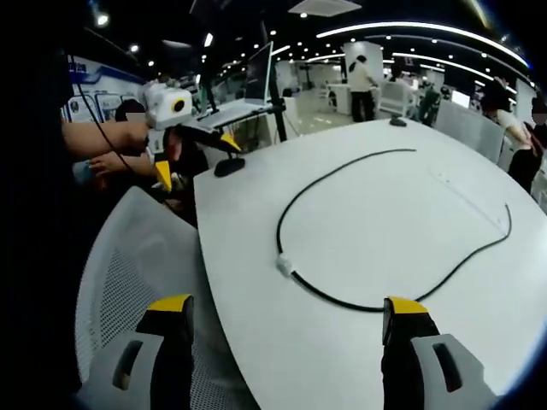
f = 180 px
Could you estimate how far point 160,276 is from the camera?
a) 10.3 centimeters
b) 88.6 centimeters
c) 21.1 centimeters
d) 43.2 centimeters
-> c
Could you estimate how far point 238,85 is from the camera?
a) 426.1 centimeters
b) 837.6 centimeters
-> a
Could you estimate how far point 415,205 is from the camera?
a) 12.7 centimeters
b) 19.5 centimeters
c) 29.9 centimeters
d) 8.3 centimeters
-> c
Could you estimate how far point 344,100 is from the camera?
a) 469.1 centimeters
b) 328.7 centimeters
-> b
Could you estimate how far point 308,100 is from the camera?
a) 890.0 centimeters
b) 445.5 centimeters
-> b
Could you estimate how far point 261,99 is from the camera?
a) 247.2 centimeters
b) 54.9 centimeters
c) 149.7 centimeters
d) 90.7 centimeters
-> b
